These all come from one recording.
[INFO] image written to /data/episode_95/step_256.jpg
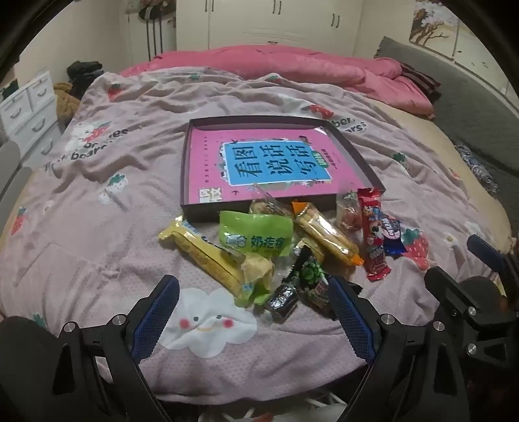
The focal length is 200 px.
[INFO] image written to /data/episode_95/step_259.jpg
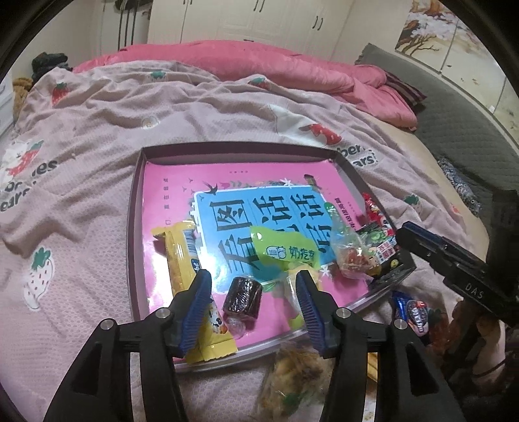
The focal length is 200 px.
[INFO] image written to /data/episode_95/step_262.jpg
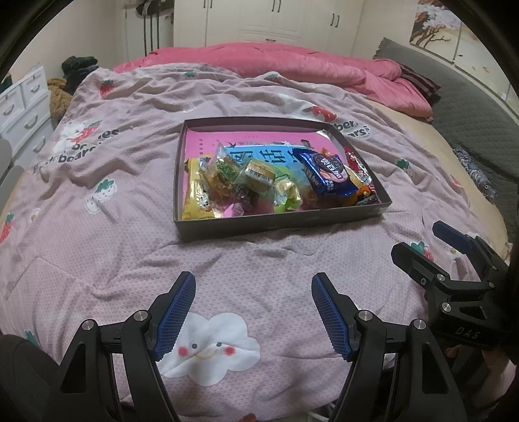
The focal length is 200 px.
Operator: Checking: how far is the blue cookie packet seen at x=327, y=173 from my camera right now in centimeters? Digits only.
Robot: 21.9
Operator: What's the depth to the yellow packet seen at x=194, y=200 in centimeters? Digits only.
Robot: 22.3
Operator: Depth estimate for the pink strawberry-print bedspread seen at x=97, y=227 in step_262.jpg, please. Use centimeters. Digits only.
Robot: 19.7
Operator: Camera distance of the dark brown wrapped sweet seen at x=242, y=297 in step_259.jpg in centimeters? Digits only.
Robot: 13.7
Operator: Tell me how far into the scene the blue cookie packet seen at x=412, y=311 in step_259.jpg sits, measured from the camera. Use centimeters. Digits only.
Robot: 16.5
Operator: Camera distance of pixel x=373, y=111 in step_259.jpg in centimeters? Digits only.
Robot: 78.2
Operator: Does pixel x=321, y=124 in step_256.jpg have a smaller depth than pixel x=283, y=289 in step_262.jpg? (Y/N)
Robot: N.
